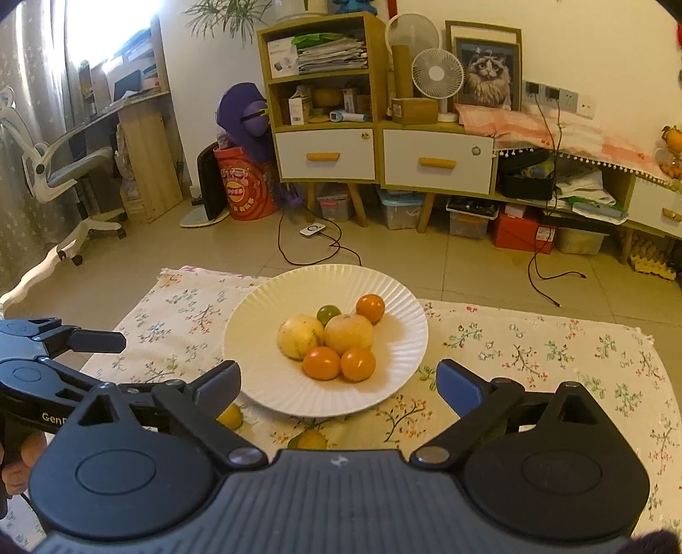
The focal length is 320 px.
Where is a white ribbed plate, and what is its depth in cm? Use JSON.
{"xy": [264, 384], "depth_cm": 28.2}
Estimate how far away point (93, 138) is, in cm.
135.3
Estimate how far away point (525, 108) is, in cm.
90.6
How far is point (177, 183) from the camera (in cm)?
169.6
